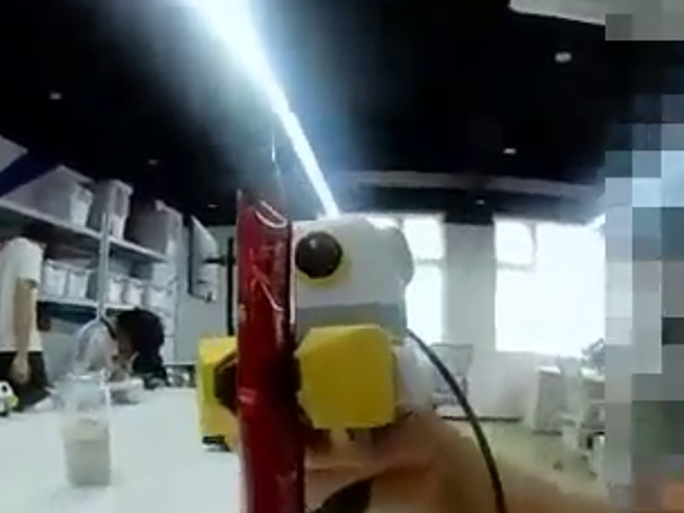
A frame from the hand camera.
(1) Does the spot at pixel x=340, y=343 fall at a range of less than 0.052 meters from the camera?
Solution: no
(2) What's the depth of the spot at pixel x=138, y=37 in this frame? Tell me briefly.
Solution: The spot at pixel x=138, y=37 sits about 2.48 meters away.
(3) In this photo, does the spot at pixel x=140, y=102 lie less than 8 meters from the point the shot was taken from?
Solution: yes
